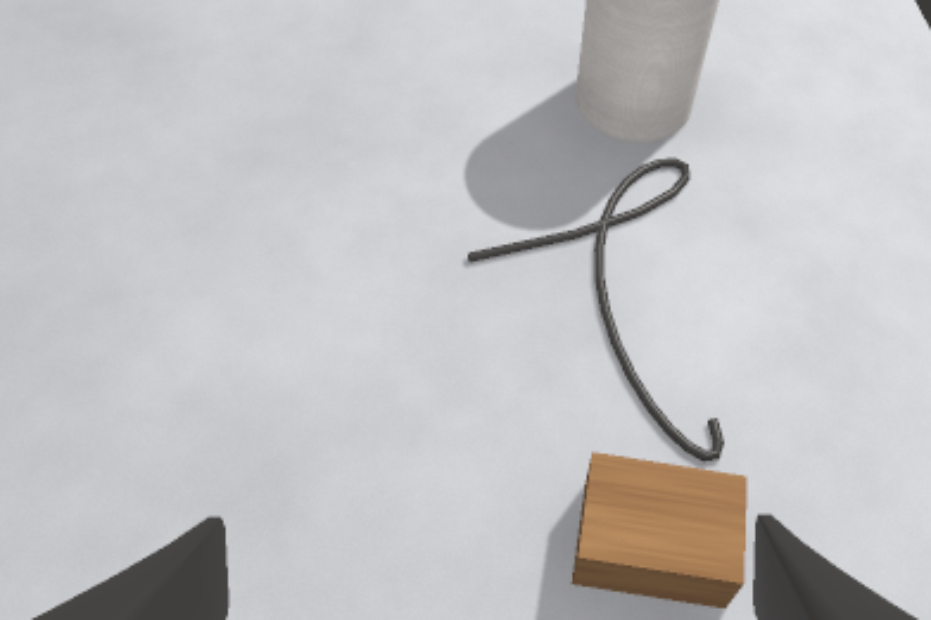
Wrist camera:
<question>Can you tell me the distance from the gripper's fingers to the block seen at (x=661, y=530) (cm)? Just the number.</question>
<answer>13.1</answer>
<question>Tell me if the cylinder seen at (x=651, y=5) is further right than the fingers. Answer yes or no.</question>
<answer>yes</answer>
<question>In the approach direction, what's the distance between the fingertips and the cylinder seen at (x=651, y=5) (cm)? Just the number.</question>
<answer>20.3</answer>
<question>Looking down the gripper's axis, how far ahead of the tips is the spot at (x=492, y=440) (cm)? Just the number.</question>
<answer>15.9</answer>
